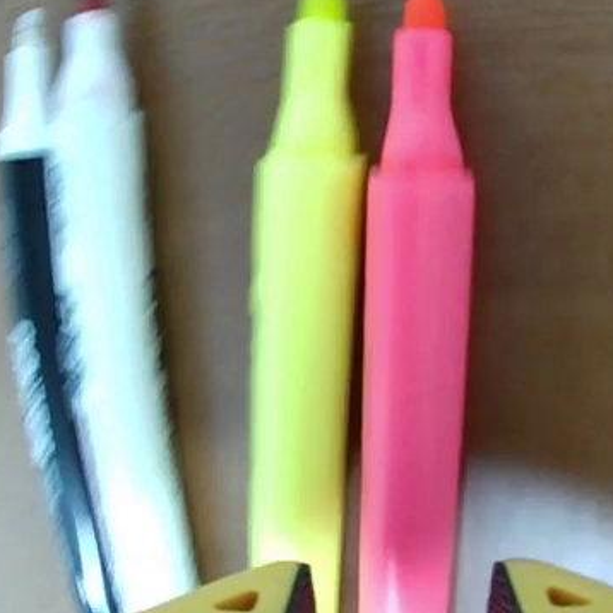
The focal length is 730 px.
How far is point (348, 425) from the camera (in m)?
0.111
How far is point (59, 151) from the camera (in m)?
0.110
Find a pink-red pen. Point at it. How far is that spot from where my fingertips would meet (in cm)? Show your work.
Where the fingertips would meet: pixel (428, 579), depth ≈ 9.0 cm
Pink-red pen: pixel (416, 274), depth ≈ 9.6 cm
Ahead = object depth - fingertip depth = 9.6 - 9.0 = 0.6 cm
Right of the fingertips ≈ -0.2 cm
Down from the fingertips ≈ -4.2 cm
Straight-line distance = √(ahead² + right² + down²) = √(0.6² + (-0.2)² + (-4.2)²) = 4.2 cm
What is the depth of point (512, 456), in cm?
10.9
